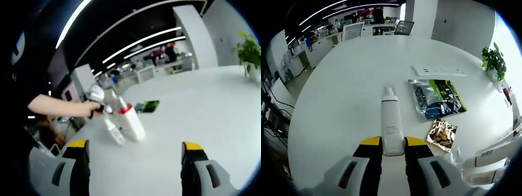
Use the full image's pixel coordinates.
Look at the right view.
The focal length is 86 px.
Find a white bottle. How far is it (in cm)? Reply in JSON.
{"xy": [391, 124], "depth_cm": 10.9}
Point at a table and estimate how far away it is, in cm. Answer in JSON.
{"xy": [342, 89], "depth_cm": 20.0}
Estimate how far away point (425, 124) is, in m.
0.16
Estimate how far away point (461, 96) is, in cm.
20.5
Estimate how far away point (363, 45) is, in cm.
40.8
